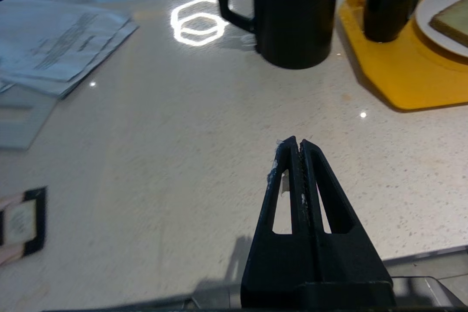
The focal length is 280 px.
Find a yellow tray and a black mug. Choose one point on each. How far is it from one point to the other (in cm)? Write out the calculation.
Yellow tray: pixel (425, 78), depth ≈ 46.2 cm
Black mug: pixel (386, 13), depth ≈ 46.4 cm
Difference in the image plane ≈ 12.4 cm
Depth difference = 46.4 - 46.2 = 0.2 cm
Straight-line distance = √(difference in the image plane² + depth difference²) = √(12.4² + 0.2²) = 12.4 cm
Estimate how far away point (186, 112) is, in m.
0.435
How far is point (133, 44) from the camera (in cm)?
52.3
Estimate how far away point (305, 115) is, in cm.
43.0
